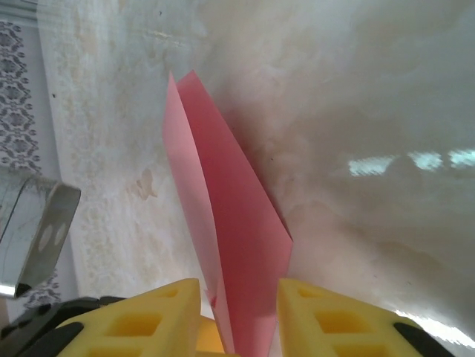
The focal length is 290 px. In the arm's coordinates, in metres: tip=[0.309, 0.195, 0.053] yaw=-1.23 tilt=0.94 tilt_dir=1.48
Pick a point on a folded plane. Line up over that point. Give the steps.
Folded plane: pixel (237, 223)
Where the gripper would land: (322, 259)
Gap right in the image ≈ -0.029 m
Gap up in the image ≈ 0.013 m
Image right, in the arm's axes = (cos(yaw), sin(yaw)) = (cos(-1.23), sin(-1.23)) = (0.334, -0.942)
Image up, in the arm's axes = (-sin(yaw), cos(yaw)) = (0.942, 0.334)
Move = gap right * image right + gap up * image up = -0.029 * (0.334, -0.942) + 0.013 * (0.942, 0.334) = (0.003, 0.032) m
Goal = tip + move = (0.309, 0.195) + (0.003, 0.032) = (0.312, 0.227) m
Distance to move = sqrt(0.003^2 + 0.032^2) = 0.032 m
Lined up before moving (within 0.02 m)? 0.032 >= 0.02, so no
